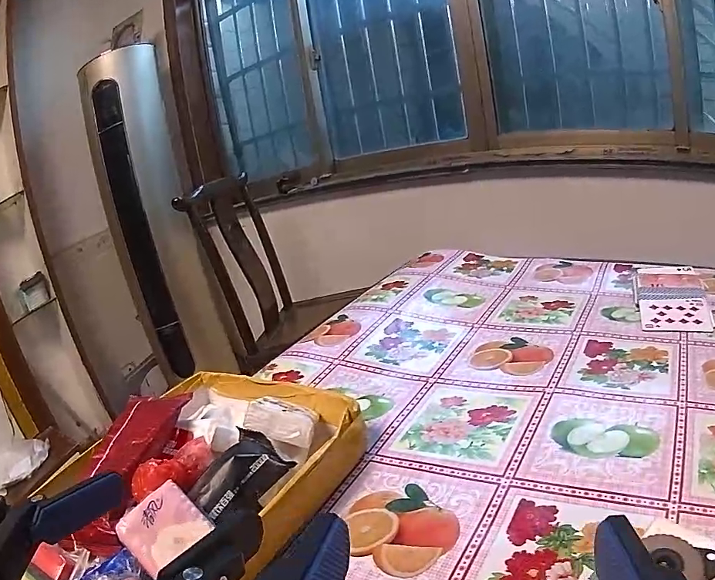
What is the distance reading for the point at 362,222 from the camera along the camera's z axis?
1709mm

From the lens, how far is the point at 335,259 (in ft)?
6.018

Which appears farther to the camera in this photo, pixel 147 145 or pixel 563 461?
pixel 147 145

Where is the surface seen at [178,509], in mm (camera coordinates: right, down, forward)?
(-123, 132, 271)

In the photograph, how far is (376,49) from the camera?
169.7 cm

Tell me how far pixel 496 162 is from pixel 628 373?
3.595 feet

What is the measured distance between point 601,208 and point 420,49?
0.901 metres

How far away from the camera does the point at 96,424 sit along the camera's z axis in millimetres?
1925

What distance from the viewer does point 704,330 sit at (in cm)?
42.3

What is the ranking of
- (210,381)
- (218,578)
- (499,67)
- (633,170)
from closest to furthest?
(218,578)
(210,381)
(633,170)
(499,67)

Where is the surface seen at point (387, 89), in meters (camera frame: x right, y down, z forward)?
(0.077, -0.785, 1.738)

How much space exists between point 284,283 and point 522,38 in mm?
1175

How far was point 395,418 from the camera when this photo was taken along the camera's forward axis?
0.420m

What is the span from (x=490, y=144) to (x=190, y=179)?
1374 mm

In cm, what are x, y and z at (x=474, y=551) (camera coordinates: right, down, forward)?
(6.9, 16.2, 25.5)

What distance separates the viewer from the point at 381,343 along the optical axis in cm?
55.8

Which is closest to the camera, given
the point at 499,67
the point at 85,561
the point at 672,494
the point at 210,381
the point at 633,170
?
the point at 672,494

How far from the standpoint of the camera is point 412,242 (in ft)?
5.312

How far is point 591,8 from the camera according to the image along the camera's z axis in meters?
1.224

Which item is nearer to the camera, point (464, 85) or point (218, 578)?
point (218, 578)

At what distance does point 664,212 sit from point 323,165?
124.5 centimetres

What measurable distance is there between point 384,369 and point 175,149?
1.906 m

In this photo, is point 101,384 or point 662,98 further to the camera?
point 101,384
